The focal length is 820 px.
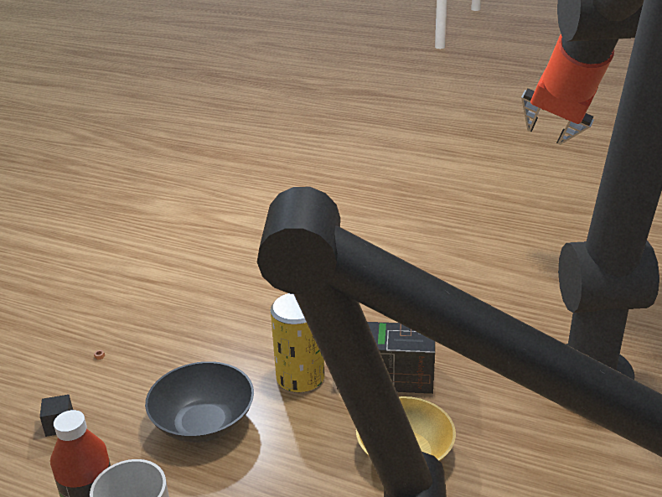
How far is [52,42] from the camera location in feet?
7.85

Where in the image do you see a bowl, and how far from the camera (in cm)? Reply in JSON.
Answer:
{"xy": [199, 401], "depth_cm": 107.0}

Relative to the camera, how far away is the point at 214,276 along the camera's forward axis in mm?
1326

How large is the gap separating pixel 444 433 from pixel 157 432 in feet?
1.18

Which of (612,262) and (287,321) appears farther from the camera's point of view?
(287,321)

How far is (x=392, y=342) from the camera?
1.06 metres

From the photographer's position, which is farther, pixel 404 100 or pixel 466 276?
pixel 404 100

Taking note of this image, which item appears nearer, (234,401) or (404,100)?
(234,401)

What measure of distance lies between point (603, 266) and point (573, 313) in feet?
0.33

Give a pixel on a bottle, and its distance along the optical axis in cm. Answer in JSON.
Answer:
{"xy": [76, 456], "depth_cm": 82.4}

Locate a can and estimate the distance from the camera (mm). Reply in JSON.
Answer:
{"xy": [294, 348], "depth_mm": 1039}

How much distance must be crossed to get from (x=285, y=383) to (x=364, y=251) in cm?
47.4

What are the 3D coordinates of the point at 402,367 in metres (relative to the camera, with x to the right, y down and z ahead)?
(0.093, 0.154, 1.056)

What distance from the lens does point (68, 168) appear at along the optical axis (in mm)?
1677

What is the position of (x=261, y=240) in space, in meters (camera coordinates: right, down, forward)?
(-0.053, -0.006, 0.631)

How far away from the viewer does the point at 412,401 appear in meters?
1.02

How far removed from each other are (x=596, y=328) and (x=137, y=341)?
2.083 ft

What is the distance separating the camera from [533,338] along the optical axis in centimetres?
66.2

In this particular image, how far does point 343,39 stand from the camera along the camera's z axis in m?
2.33

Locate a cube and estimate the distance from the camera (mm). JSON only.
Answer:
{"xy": [53, 411], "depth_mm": 1020}

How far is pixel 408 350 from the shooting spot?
1041mm
